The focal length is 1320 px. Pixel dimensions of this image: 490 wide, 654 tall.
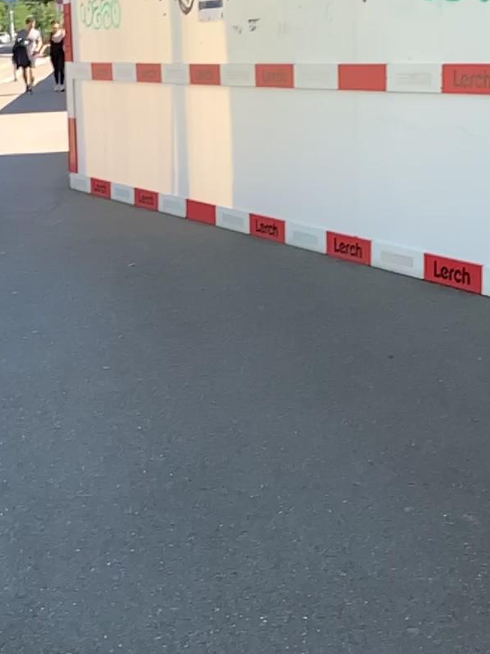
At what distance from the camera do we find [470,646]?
10.1ft

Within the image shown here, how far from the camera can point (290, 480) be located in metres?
4.17

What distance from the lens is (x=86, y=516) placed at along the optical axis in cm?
391

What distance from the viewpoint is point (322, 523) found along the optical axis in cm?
383
